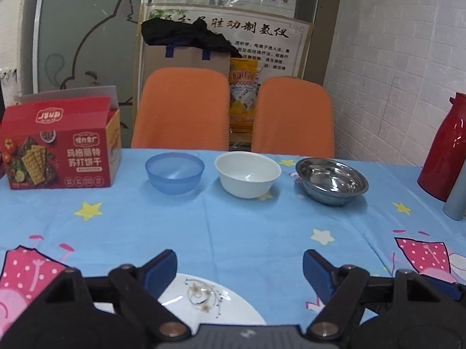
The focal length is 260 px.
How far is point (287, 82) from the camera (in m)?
1.007
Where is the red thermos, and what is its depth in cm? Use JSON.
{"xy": [453, 147], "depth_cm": 51.7}
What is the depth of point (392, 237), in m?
0.401
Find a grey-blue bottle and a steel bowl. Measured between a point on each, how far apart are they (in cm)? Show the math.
Grey-blue bottle: pixel (465, 183), depth: about 45.0 cm
Steel bowl: pixel (332, 181), depth: about 50.5 cm
Offset in the image plane: about 33.7 cm
Depth offset = 50.5 - 45.0 = 5.5 cm
Straight-line distance = sqrt(offset in the image plane^2 + depth offset^2) = sqrt(33.7^2 + 5.5^2) = 34.1 cm
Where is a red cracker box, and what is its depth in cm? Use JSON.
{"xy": [62, 144], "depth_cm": 33.6}
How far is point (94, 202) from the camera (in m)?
0.362
